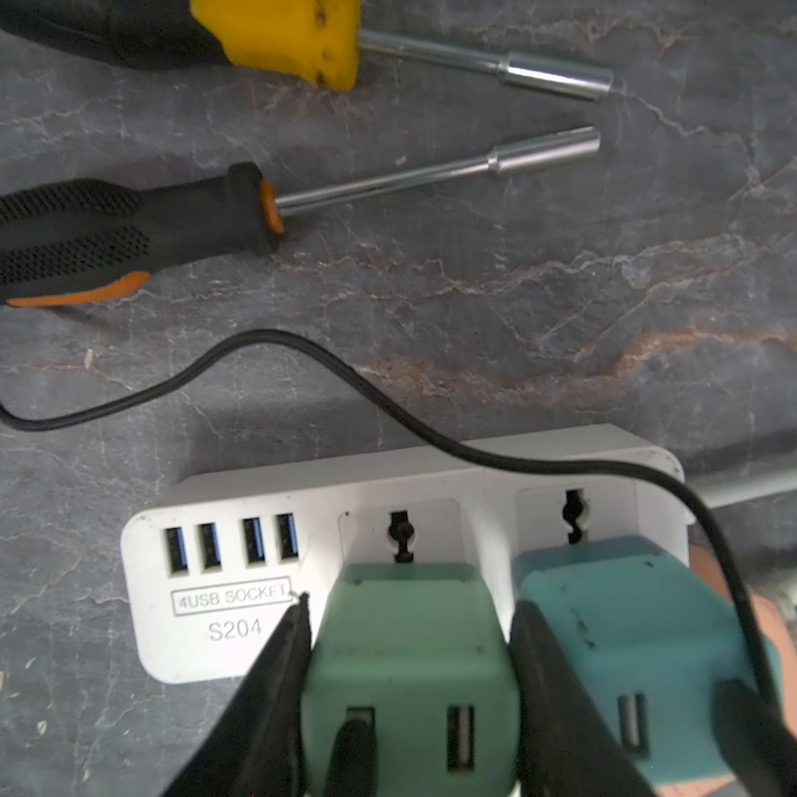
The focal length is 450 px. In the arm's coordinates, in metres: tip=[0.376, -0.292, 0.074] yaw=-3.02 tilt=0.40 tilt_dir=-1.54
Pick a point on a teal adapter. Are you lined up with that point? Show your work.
Teal adapter: pixel (410, 659)
Spot straight below the gripper: (409, 638)
Gap right in the image ≈ 0.000 m
Gap up in the image ≈ 0.006 m, ignoring height (the point only appears below the landing spot because of the viewpoint)
Image right, in the arm's axes = (cos(yaw), sin(yaw)) = (cos(-3.02), sin(-3.02)) = (-0.993, -0.121)
Image up, in the arm's axes = (-sin(yaw), cos(yaw)) = (0.121, -0.993)
Move = gap right × image right + gap up × image up = 0.000 × (-0.993, -0.121) + 0.006 × (0.121, -0.993) = (0.001, -0.006) m
Goal = tip + move = (0.376, -0.292) + (0.001, -0.006) = (0.377, -0.298) m
Length of the move = √(0.001² + (-0.006)²) = 0.006 m
Lined up (within 0.02 m)? 0.006 < 0.02, so yes
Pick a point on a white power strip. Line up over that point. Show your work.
White power strip: pixel (250, 538)
Spot straight below the gripper: (409, 638)
Gap right in the image ≈ -0.043 m
Gap up in the image ≈ 0.008 m
Image right, in the arm's axes = (cos(yaw), sin(yaw)) = (cos(-3.02), sin(-3.02)) = (-0.993, -0.121)
Image up, in the arm's axes = (-sin(yaw), cos(yaw)) = (0.121, -0.993)
Move = gap right × image right + gap up × image up = -0.043 × (-0.993, -0.121) + 0.008 × (0.121, -0.993) = (0.044, -0.003) m
Goal = tip + move = (0.376, -0.292) + (0.044, -0.003) = (0.420, -0.295) m
Length of the move = √(0.044² + (-0.003)²) = 0.044 m
Lined up already (within 0.02 m)? 0.044 ≥ 0.02, so no
